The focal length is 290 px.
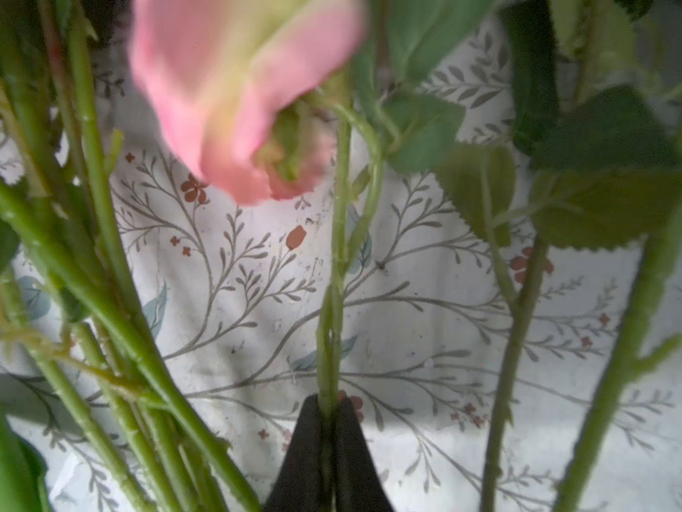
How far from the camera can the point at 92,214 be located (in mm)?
86

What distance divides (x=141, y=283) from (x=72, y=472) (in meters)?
0.08

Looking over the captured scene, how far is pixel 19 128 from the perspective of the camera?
73 millimetres

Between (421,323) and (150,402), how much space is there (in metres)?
0.10

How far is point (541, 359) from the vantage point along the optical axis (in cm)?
11.4

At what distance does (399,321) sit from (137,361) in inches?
3.54

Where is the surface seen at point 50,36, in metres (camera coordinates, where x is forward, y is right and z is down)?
(0.080, -0.087, -0.061)

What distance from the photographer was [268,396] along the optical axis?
0.12 metres

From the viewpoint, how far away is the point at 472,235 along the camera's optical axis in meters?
0.11

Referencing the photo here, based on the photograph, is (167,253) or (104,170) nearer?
(104,170)

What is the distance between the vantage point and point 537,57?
0.10 meters

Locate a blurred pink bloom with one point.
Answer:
(235, 88)

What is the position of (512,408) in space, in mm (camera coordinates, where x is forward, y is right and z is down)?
(114, 66, 55)

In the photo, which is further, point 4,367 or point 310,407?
point 4,367

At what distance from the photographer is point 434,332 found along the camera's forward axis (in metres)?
0.12

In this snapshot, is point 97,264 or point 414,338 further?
point 414,338

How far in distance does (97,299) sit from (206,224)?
0.05 metres

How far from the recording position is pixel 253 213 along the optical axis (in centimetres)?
11.7
